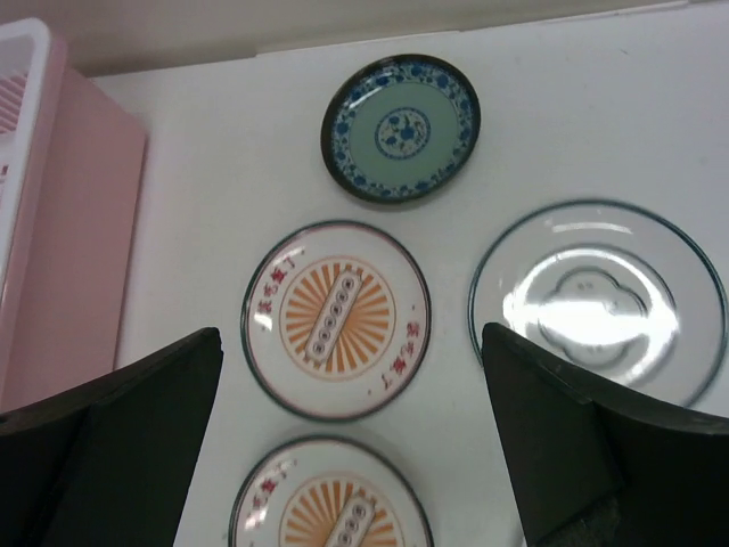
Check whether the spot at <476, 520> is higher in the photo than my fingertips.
no
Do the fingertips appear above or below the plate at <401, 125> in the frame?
below
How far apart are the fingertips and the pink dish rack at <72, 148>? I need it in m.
0.419
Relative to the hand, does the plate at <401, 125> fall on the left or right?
right
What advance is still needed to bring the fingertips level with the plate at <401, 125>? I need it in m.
0.303
